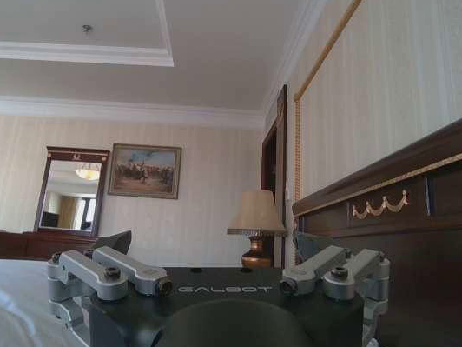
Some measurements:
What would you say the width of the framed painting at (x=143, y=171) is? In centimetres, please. approximately 78.7 centimetres
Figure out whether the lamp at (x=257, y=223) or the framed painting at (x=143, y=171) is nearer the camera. the lamp
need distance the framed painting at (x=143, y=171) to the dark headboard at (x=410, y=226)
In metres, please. approximately 3.217 metres
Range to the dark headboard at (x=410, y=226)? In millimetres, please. approximately 879 millimetres
